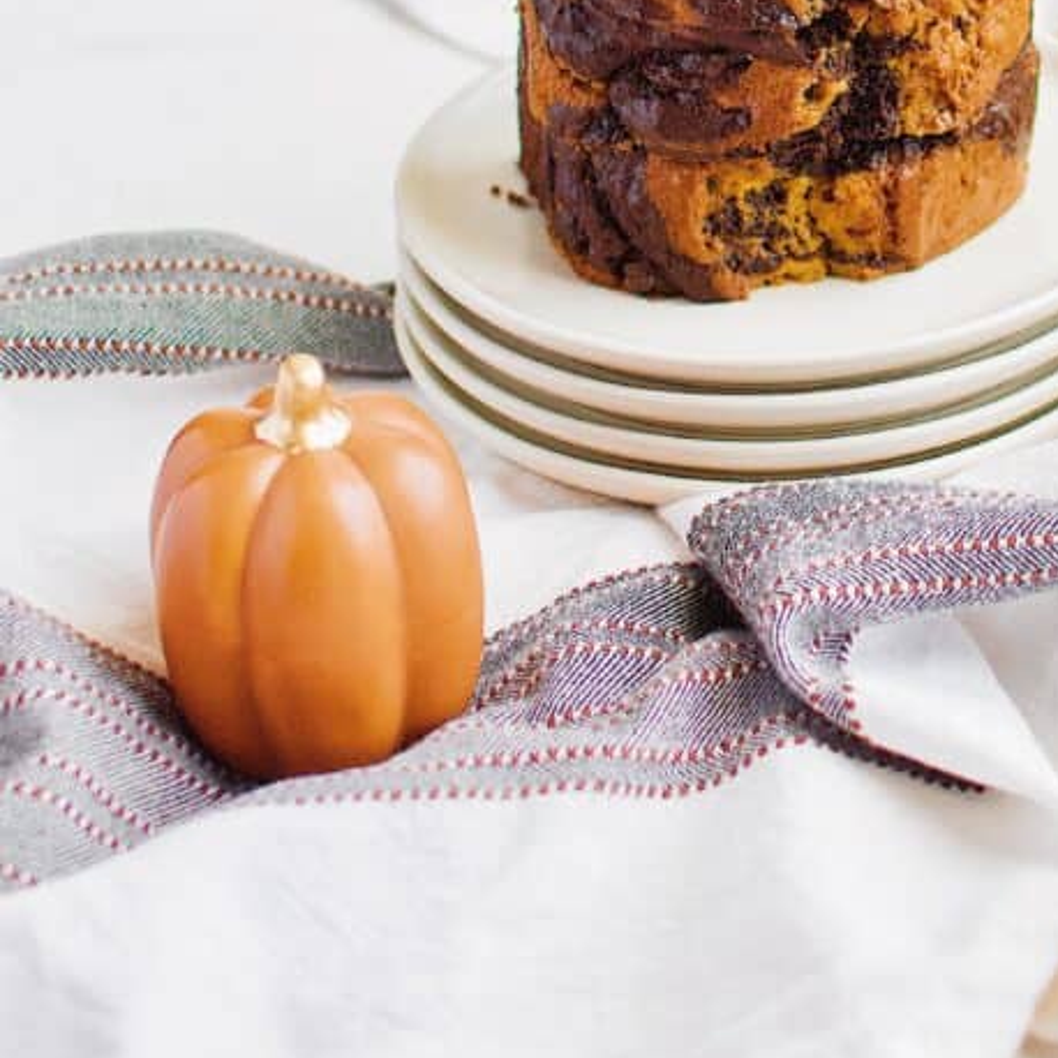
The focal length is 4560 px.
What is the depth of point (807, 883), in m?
0.816
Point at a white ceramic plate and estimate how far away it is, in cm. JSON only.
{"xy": [793, 319], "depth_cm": 95.1}
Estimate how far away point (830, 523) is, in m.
0.886
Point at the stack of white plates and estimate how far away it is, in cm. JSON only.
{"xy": [779, 340], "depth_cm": 94.2}
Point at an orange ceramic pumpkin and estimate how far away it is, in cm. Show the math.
Pixel: (317, 576)
Opposite edges: (306, 354), (322, 770)
Size in the image = sqrt((322 - 306)^2 + (770 - 354)^2) = 416 px
Real size ≈ 7.7 cm
Distance = focal length * real size / size in the image = 4560 * 7.7 / 416 = 84.4 cm
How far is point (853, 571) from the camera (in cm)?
87.2
